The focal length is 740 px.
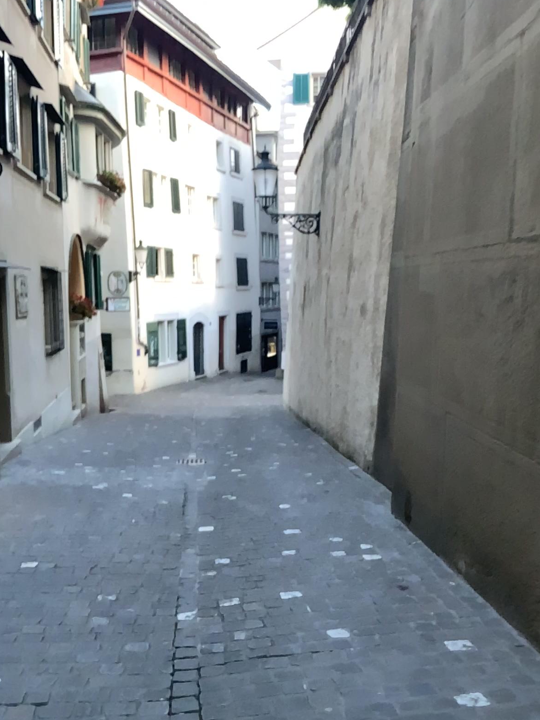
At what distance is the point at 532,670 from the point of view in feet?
8.82

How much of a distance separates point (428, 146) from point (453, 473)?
6.53ft

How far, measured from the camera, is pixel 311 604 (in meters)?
3.47

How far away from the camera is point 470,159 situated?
3790 mm

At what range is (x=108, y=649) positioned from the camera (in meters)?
3.00

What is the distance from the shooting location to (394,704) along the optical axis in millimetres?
2481

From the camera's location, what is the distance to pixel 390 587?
145 inches

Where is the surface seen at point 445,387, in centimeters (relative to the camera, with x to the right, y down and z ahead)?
(99, 15, 412)

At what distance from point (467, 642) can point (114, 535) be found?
2.48 meters

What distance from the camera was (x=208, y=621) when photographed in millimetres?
3299

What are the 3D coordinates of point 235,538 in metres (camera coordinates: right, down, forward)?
(-0.22, 1.13, 4.65)

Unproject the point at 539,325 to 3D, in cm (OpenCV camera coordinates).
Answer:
(109, -14, 296)

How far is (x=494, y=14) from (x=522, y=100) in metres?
0.67

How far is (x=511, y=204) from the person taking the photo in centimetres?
324

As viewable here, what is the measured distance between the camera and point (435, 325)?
431 centimetres
